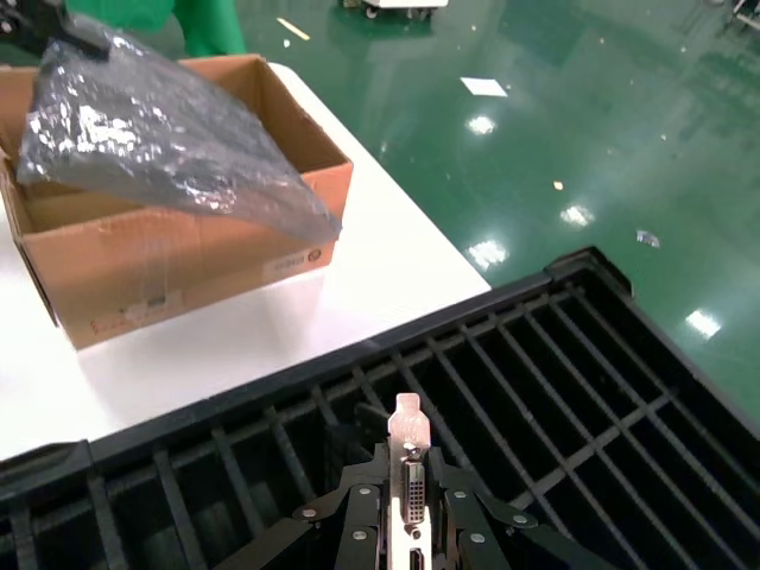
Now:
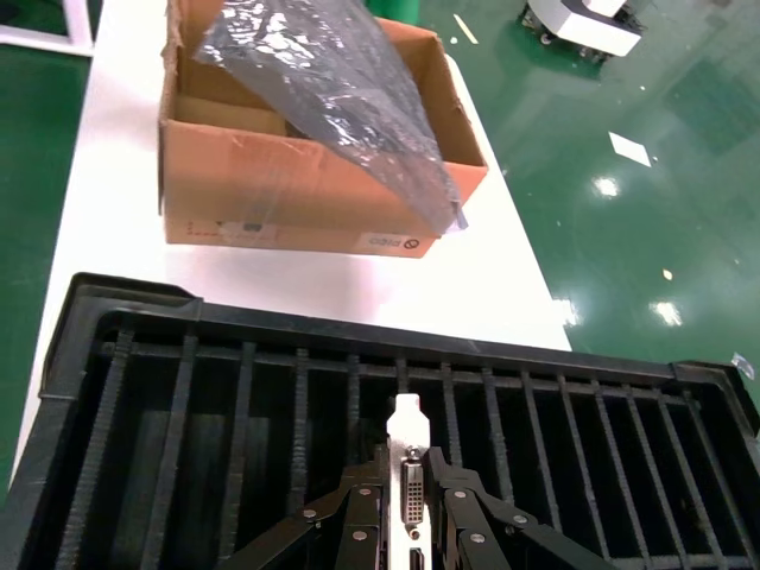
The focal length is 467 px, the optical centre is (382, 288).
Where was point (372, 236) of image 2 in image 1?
[275, 263]
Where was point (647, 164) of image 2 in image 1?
[504, 94]
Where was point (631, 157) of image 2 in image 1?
[487, 93]
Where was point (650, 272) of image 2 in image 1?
[543, 189]
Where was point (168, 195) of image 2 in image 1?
[56, 306]
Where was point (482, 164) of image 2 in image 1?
[345, 161]
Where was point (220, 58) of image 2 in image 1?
[44, 172]
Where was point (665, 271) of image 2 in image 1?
[555, 182]
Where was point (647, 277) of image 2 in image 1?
[542, 194]
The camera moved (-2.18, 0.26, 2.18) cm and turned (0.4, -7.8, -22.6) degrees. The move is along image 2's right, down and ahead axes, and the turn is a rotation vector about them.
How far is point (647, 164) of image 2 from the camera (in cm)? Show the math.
Match in image 1: (504, 94)
Lens distortion: small
With the camera's turn undone = (504, 94) rotated by (-0.4, 7.8, 22.6) degrees = (643, 165)
Disparity in x = 643 - 647 = -4 px, too small to triangulate
Estimated depth ≈ 258.1 cm
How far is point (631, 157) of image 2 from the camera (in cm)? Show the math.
Match in image 1: (487, 93)
Lens distortion: small
With the camera's turn undone = (487, 93) rotated by (-0.4, 7.8, 22.6) degrees = (625, 157)
Disparity in x = 625 - 631 = -6 px, too small to triangulate
Estimated depth ≈ 254.9 cm
